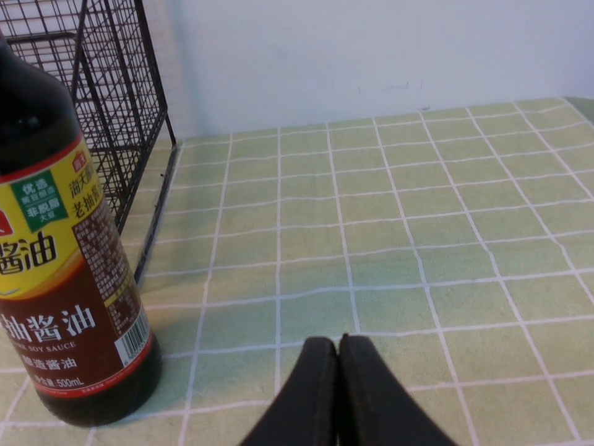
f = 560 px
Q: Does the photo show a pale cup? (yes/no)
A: No
